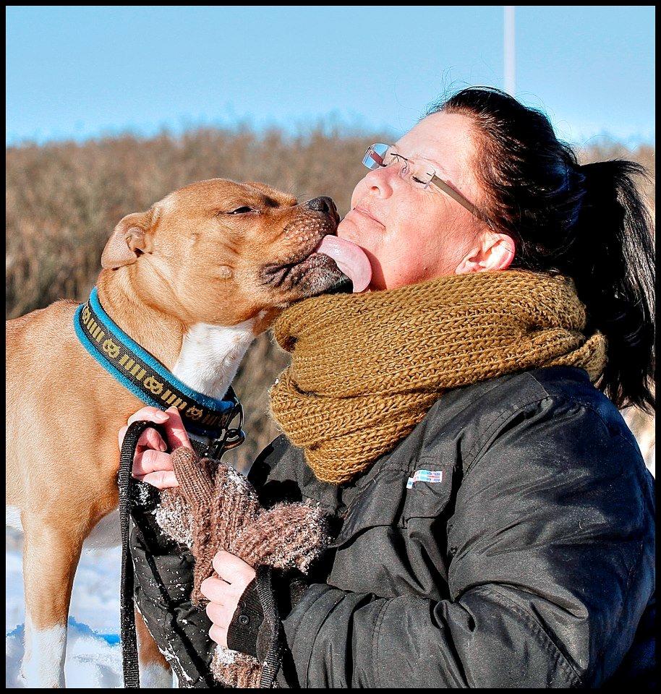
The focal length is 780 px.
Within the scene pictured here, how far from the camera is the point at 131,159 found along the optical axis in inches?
462

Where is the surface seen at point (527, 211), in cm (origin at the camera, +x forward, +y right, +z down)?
(225, 57, -39)

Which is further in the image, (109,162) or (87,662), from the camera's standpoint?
(109,162)

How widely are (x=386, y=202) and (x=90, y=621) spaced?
2768mm

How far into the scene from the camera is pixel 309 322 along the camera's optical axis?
2277 mm

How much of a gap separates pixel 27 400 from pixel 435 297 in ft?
5.70

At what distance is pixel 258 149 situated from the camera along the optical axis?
12.3 metres

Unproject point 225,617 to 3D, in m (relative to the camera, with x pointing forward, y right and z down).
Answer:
(1.90, -0.26, 0.66)

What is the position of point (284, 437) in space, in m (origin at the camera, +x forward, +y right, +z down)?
(2.51, -0.15, 0.29)

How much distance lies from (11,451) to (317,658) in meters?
1.78

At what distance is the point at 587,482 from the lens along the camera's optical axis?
1687mm

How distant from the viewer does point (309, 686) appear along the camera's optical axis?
1705mm

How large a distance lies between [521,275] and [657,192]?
964 mm

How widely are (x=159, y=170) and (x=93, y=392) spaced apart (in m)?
8.36

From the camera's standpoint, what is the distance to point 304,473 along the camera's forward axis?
230 cm

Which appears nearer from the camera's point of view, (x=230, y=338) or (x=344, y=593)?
(x=344, y=593)

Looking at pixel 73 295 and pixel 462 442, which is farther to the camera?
pixel 73 295

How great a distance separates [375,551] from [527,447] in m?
0.43

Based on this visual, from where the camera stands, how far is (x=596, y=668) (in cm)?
158

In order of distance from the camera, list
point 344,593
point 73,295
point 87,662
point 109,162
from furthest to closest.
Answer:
point 109,162
point 73,295
point 87,662
point 344,593

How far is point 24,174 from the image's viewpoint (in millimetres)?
10523

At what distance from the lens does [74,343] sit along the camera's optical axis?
9.84 ft

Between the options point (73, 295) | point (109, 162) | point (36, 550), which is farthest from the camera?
point (109, 162)
